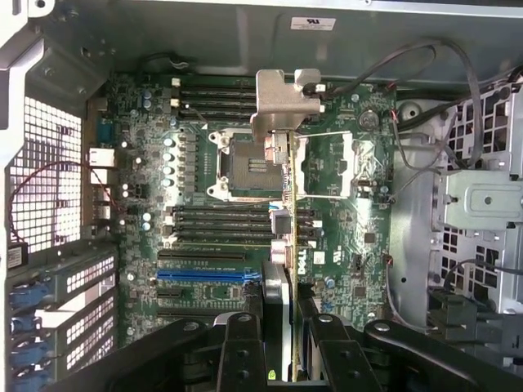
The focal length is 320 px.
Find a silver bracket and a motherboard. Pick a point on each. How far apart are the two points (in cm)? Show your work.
Silver bracket: pixel (476, 199), depth: about 26.2 cm
Motherboard: pixel (200, 196), depth: about 33.3 cm
Offset across the image: about 24.0 cm
Depth offset = 33.3 - 26.2 = 7.1 cm
Total distance = sqrt(offset across the image^2 + depth offset^2) = sqrt(24.0^2 + 7.1^2) = 25.0 cm
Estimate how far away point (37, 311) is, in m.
0.225
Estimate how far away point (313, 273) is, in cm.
34.0
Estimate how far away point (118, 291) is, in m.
0.337
